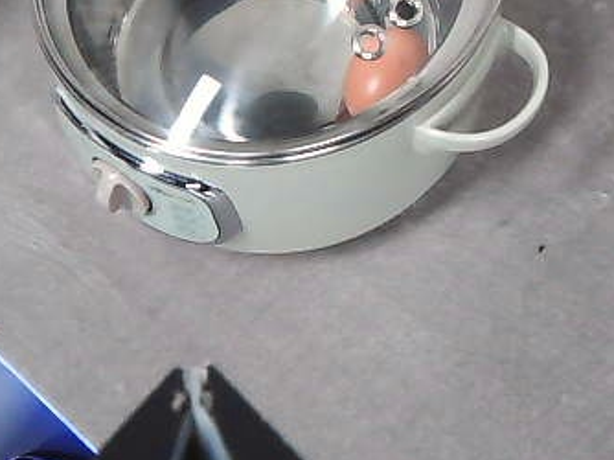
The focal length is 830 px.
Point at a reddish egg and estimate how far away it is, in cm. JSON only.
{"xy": [370, 80], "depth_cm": 43.7}
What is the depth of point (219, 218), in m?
0.420
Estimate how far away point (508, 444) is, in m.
0.441
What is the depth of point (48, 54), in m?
0.418
